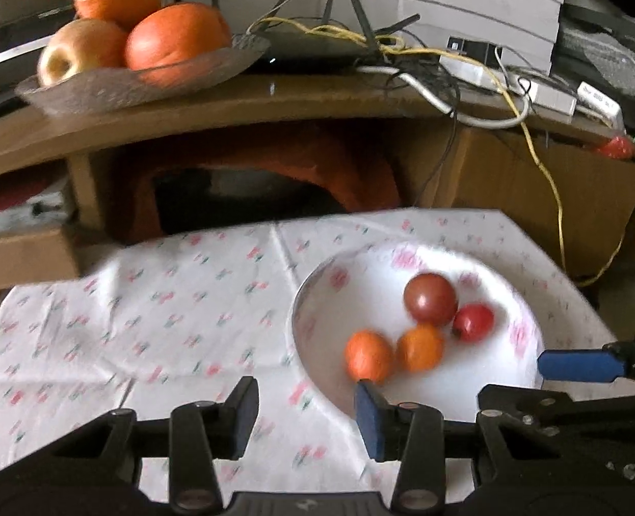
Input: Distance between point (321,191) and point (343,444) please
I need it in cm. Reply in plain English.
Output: roughly 31 cm
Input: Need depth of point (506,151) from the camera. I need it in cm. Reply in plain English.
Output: Point (506,151) sits about 41 cm away.
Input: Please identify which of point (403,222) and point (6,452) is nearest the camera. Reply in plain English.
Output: Point (6,452), by the look of it.
